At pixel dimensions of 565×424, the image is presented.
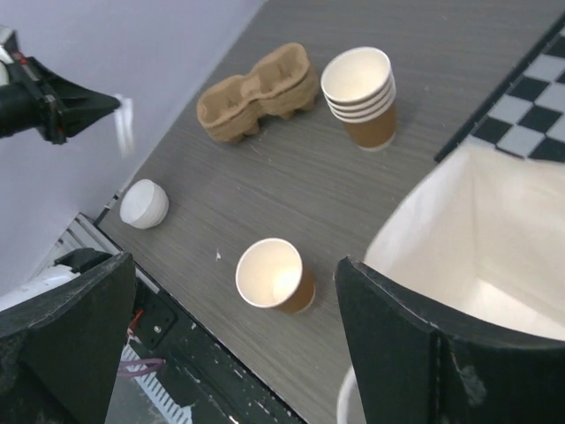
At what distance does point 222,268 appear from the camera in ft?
1.99

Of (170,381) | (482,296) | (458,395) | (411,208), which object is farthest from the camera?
(170,381)

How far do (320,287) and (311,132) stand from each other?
0.27 metres

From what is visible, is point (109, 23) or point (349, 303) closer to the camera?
point (349, 303)

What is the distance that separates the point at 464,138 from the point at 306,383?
377 millimetres

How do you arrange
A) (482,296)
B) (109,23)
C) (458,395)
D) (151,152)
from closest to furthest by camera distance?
(458,395) → (482,296) → (109,23) → (151,152)

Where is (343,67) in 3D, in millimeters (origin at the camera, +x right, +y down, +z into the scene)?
(79, -190, 514)

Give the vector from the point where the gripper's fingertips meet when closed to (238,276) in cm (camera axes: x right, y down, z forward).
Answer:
(-3.7, 6.1, 33.0)

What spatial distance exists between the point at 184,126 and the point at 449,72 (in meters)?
0.51

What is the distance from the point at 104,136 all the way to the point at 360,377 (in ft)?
2.72

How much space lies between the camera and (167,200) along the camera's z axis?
2.320ft

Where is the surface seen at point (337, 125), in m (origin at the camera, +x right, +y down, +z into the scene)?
(0.089, -0.142, 0.644)

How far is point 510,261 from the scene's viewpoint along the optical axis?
0.36 m

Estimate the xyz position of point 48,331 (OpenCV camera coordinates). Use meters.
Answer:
(-0.050, 0.026, 0.077)

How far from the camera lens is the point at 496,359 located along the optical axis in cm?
5.9

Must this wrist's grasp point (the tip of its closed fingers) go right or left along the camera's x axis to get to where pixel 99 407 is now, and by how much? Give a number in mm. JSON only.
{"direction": "left", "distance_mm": 35}

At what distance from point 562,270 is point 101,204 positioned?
844 mm

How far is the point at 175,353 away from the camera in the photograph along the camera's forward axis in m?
0.57

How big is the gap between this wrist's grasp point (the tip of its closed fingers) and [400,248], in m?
0.14

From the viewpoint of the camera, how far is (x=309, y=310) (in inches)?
20.60

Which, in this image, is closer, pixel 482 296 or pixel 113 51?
pixel 482 296

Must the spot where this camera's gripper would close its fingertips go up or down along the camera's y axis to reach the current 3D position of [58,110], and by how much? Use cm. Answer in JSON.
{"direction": "up", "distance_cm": 14.0}

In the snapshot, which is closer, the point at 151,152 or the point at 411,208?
the point at 411,208

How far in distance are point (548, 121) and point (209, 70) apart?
0.66m

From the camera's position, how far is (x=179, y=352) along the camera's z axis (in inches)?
22.42

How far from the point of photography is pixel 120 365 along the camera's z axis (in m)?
0.59

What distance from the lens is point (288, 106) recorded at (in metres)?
0.64
